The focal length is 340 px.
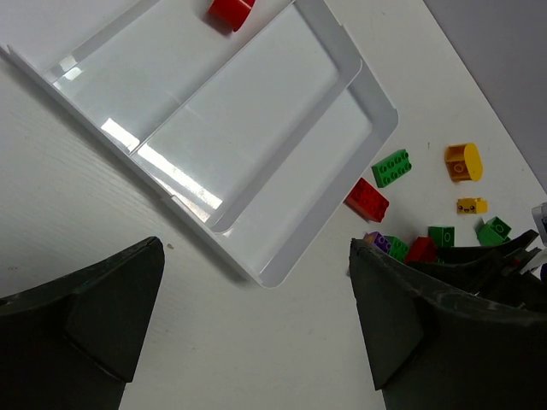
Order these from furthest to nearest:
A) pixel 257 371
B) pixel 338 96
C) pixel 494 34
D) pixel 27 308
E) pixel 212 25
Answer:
pixel 494 34, pixel 338 96, pixel 257 371, pixel 212 25, pixel 27 308

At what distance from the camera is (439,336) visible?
71 millimetres

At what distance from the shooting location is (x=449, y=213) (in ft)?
1.760

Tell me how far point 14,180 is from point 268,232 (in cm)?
23.1

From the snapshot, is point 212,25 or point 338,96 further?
point 338,96

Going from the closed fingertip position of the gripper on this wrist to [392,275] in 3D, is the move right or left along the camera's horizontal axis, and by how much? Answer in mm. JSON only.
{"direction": "right", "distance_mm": 42}

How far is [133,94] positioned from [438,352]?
0.985 feet

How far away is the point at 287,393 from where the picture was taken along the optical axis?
385 mm

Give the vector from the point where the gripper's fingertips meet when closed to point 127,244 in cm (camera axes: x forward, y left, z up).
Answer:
(14.7, 11.8, -1.6)

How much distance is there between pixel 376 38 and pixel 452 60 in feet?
0.568

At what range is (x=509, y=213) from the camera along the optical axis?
0.637 metres

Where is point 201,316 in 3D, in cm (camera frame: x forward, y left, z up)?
(33.1, 6.5, -10.7)

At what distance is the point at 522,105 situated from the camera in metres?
0.562

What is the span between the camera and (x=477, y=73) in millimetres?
553

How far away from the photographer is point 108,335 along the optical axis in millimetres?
100

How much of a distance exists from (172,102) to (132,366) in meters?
0.250

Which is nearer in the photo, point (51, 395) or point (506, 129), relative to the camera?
point (51, 395)

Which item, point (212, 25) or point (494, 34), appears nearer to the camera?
point (212, 25)

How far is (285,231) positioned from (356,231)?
0.111 metres

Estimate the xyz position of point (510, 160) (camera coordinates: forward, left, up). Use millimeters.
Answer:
(632, -464, 92)

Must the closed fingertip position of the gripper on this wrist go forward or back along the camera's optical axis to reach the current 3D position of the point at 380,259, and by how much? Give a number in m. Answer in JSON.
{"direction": "back", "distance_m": 0.036}

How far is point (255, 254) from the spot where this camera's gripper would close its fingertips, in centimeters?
21.2

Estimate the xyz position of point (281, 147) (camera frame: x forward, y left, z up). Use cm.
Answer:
(37.1, -1.6, 6.7)

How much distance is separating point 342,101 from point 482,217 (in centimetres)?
36.7

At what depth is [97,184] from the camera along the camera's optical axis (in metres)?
0.283

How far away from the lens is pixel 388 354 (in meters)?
0.100

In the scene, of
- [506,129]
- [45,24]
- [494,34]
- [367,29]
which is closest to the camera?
[45,24]
